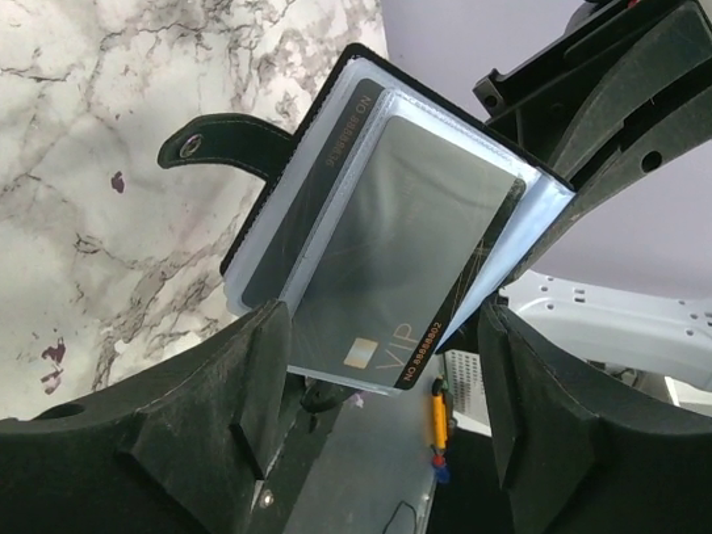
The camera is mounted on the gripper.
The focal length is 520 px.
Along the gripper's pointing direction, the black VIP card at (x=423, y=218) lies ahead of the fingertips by 0.03m.
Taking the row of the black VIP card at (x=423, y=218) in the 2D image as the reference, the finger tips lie below it.
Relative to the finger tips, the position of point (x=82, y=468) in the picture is lower.
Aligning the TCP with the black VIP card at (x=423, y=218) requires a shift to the right.
